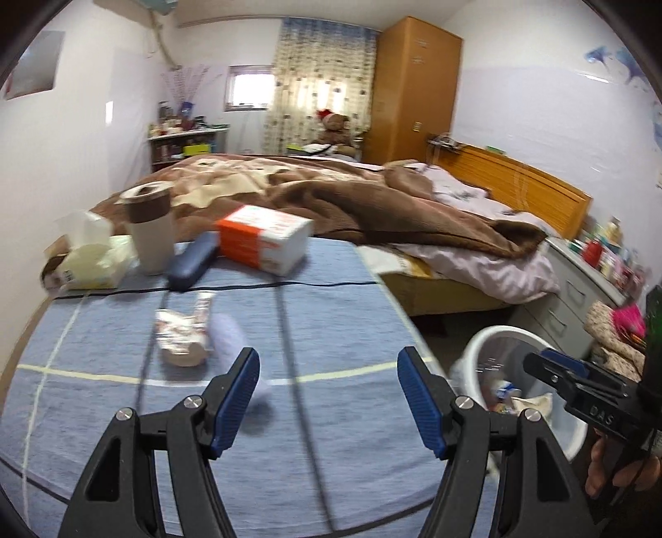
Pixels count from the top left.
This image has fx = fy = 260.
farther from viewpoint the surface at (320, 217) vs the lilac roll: the surface at (320, 217)
